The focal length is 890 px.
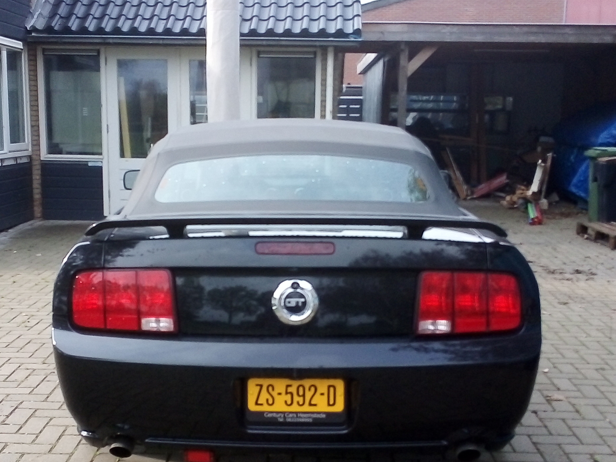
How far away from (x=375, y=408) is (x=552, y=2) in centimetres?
3241

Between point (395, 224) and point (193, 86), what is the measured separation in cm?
997

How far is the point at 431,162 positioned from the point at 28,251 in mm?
6911

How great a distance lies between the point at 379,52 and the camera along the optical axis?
17.7 meters

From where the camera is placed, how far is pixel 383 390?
325cm

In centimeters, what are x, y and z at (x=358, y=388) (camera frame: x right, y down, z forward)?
(19, 58, 326)

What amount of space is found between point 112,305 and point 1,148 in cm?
928

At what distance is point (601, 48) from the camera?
17773 millimetres

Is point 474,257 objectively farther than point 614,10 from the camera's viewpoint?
No

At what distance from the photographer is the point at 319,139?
4.66 meters

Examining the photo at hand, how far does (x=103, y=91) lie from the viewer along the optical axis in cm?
1295

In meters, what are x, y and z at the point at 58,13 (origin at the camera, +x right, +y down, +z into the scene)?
(-3.61, -3.14, 12.82)

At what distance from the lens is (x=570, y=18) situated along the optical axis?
1304 inches

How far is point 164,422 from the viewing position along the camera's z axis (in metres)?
3.33

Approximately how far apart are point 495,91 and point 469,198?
393cm

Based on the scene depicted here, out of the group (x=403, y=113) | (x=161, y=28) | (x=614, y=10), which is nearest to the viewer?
(x=161, y=28)

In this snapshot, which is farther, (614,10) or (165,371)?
(614,10)

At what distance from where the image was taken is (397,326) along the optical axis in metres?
3.34

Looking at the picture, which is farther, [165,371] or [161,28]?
[161,28]

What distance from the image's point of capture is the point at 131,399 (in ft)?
10.9

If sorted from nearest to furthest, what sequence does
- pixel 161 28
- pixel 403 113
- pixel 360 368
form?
pixel 360 368
pixel 161 28
pixel 403 113

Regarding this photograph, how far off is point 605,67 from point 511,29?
4738 mm

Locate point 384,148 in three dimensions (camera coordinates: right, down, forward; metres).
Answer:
(0.39, -0.42, 4.62)
